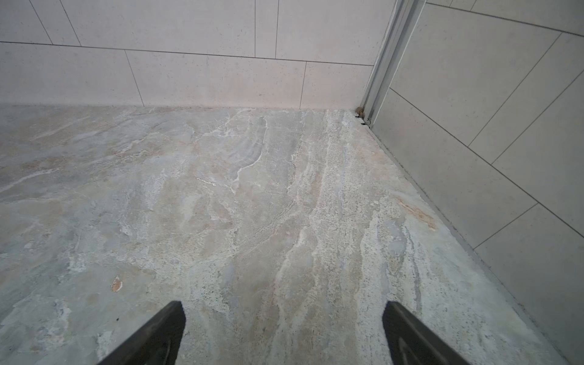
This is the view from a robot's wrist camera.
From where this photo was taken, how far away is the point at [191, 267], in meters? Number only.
0.181

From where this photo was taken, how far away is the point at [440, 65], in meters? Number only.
0.311

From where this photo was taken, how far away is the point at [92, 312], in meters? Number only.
0.152

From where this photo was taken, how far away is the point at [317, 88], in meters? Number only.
0.426

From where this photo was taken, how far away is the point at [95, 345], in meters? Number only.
0.139

